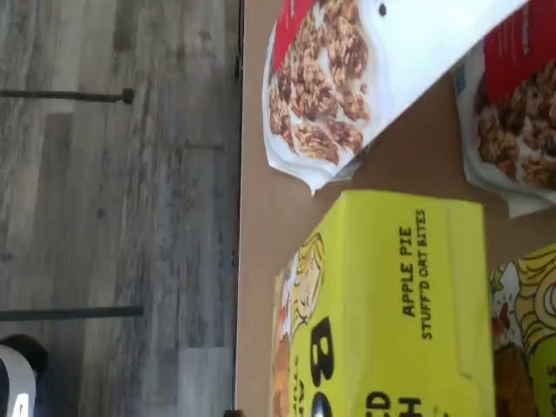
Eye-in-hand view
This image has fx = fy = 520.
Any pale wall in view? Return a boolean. False
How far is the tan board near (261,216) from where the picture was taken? 32.6 cm.
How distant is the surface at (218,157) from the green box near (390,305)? 100.6 cm.
